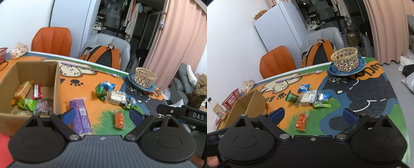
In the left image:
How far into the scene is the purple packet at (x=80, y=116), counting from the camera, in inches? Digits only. 8.8
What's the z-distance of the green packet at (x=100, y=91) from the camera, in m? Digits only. 0.307
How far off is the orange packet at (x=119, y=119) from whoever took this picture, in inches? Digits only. 9.8
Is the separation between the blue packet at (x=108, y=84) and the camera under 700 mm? Yep.
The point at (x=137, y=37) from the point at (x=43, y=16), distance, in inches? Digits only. 114.7
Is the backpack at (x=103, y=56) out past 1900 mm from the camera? Nope.
